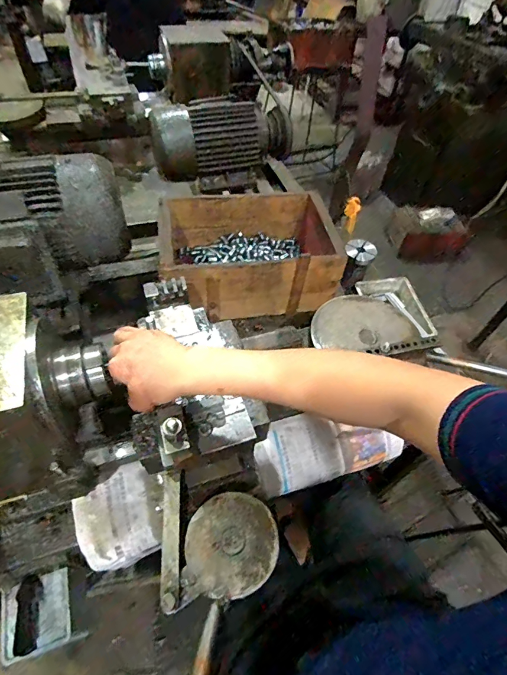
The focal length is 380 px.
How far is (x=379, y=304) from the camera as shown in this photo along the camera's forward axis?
0.666 metres

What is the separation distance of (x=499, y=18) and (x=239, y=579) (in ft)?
8.985

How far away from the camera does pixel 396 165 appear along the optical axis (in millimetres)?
2516

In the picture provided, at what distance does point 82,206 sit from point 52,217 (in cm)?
5.1

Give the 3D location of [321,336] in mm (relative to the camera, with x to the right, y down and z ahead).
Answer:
(112, -2, 625)

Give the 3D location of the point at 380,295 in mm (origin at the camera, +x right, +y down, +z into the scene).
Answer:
(290, -95, 862)

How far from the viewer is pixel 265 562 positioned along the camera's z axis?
402 mm

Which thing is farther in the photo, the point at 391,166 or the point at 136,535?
the point at 391,166

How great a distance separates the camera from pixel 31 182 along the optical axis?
23.88 inches

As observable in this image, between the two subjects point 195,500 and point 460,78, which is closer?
point 195,500

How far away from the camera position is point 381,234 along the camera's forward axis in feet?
8.370

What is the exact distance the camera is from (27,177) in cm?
60.7

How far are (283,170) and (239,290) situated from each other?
0.690 meters

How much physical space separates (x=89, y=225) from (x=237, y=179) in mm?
515

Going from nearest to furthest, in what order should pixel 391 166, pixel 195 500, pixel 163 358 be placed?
pixel 163 358, pixel 195 500, pixel 391 166

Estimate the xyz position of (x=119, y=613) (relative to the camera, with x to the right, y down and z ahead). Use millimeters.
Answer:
(-384, 789, 1079)

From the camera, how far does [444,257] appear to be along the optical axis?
236.3 cm

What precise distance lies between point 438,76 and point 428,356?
2.456 metres

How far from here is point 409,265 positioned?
248.8 centimetres

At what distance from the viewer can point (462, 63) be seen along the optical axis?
6.802 ft

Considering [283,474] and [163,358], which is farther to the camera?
[283,474]

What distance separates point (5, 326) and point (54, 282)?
23.5 centimetres

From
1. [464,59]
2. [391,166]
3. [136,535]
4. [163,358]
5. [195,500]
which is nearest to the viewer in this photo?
[163,358]
